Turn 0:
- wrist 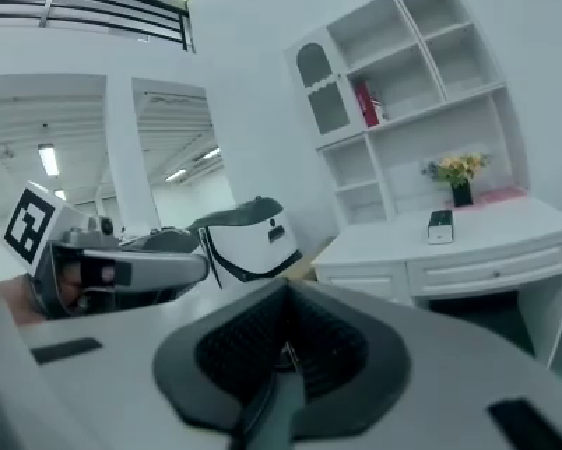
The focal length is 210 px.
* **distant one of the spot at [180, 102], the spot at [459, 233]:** spot at [180, 102]
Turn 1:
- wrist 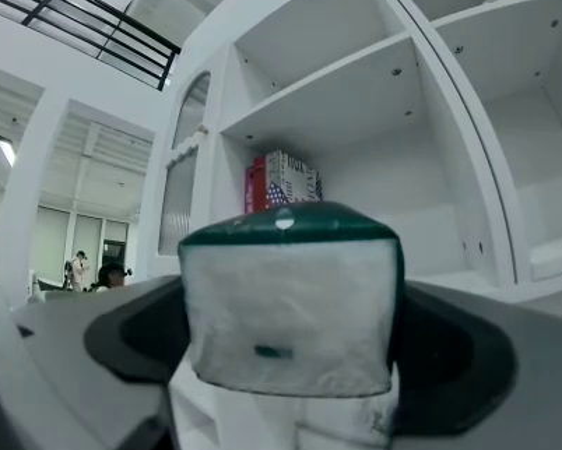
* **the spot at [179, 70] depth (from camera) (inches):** 61.1
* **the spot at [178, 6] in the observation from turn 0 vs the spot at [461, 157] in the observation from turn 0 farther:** spot at [178, 6] in the observation from turn 0
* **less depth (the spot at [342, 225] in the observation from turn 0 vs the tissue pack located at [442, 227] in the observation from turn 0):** tissue pack located at [442, 227] in the observation from turn 0
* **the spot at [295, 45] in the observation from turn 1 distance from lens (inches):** 18.4
